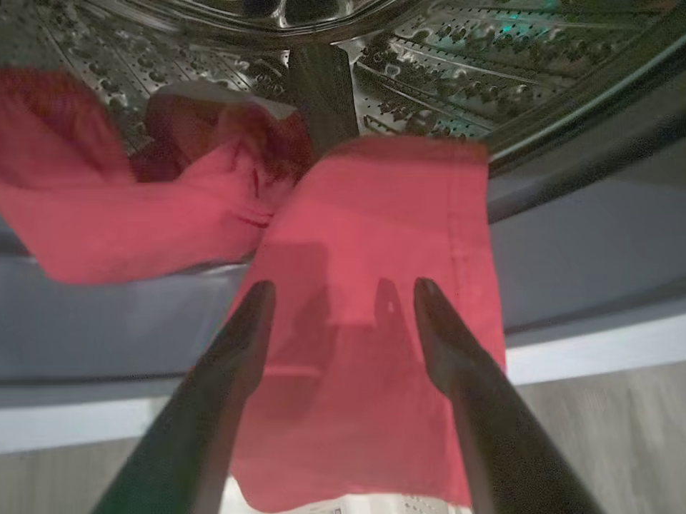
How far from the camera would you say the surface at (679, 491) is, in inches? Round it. About 21 in
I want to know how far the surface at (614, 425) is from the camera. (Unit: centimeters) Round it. About 56 cm
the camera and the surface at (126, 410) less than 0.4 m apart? Yep
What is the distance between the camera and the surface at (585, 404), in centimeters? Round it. About 56 cm
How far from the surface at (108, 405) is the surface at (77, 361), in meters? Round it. About 0.08 m
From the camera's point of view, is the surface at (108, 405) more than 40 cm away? Nope
